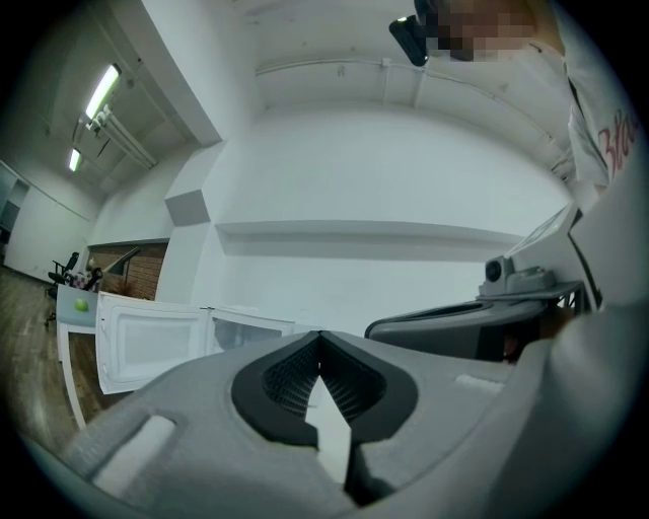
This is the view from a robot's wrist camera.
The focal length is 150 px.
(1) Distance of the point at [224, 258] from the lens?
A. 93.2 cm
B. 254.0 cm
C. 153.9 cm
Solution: A
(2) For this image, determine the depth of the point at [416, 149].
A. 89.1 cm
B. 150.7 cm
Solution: A
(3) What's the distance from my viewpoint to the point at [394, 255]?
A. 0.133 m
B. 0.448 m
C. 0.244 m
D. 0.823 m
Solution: D
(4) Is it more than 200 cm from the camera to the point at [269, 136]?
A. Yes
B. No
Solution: B
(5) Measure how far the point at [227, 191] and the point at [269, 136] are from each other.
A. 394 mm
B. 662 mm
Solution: B
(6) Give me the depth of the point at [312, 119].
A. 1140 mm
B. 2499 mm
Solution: A
